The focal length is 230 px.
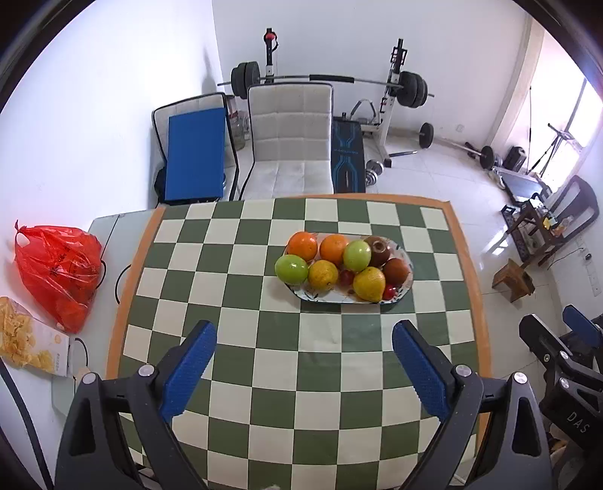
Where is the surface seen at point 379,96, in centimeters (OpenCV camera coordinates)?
(73.2, -152.7, 174.2)

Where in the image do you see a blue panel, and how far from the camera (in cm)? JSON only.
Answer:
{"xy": [194, 158], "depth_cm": 93.3}

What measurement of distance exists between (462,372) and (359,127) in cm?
211.2

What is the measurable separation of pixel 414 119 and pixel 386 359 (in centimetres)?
252.2

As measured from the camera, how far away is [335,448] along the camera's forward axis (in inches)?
12.19

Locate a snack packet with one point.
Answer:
(26,348)

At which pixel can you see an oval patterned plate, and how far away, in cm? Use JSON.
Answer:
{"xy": [328, 297], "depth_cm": 44.8}

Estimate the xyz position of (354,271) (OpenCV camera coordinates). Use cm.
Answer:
(9.7, 3.0, 42.9)

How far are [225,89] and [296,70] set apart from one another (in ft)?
2.309

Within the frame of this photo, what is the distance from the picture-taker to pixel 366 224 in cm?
56.0

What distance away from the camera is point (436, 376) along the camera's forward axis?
0.068m

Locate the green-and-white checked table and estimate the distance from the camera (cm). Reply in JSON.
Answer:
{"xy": [241, 323], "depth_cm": 43.5}

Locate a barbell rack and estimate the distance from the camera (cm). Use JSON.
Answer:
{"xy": [332, 78], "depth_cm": 138.2}

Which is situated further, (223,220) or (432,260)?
(223,220)

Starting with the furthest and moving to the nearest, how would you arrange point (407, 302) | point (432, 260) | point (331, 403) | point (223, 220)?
point (223, 220), point (432, 260), point (407, 302), point (331, 403)

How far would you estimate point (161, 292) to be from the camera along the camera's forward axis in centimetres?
46.4

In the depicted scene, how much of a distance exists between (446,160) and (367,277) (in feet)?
7.791

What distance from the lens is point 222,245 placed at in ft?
1.733

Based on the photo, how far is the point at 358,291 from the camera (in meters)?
0.424

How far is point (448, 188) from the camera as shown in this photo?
174.6cm

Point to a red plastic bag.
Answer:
(56, 274)

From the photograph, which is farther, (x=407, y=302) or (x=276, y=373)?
(x=407, y=302)

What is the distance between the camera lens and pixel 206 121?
34.69 inches
